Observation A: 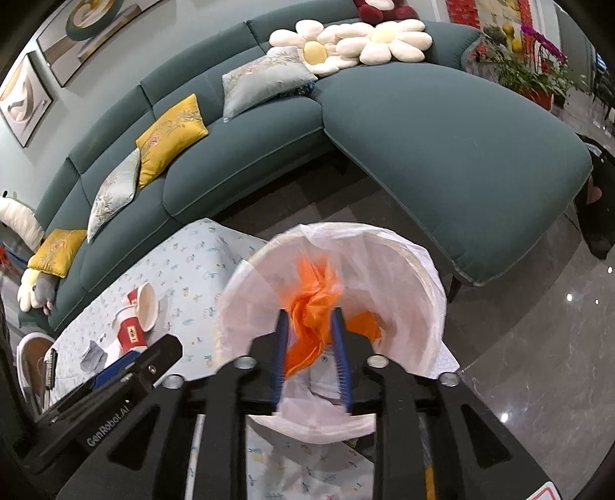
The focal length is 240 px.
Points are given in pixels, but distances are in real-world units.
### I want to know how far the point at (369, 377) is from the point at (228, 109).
Somewhere around 111.4 cm.

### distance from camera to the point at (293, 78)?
Maybe 76.2 cm.

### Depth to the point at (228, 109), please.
85.7 cm.

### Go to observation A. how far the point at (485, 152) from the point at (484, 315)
That's roughly 46.2 cm.

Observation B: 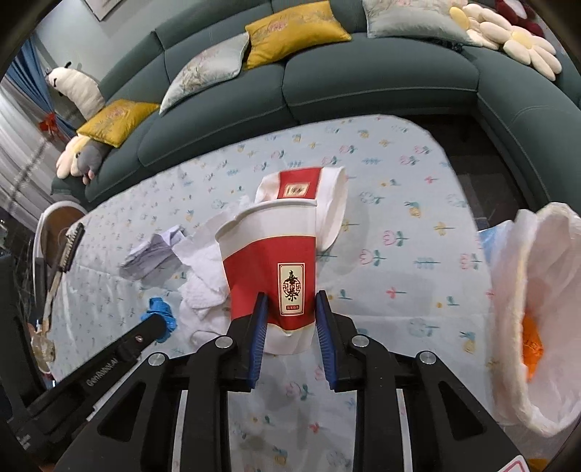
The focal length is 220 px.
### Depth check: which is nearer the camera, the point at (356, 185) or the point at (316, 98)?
It looks like the point at (356, 185) is nearer.

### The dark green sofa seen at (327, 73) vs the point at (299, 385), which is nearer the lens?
The point at (299, 385) is the nearer one.

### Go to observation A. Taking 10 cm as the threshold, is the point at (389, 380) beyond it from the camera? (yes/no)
No

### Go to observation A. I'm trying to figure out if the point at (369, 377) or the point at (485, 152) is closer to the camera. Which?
The point at (369, 377) is nearer the lens.

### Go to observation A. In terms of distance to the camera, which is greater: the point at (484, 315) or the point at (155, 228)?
The point at (155, 228), I'd say.

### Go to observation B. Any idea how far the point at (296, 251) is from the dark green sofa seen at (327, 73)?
Somewhere around 68.5 cm.

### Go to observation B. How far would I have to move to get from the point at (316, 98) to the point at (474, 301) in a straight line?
The distance is about 68.1 cm.

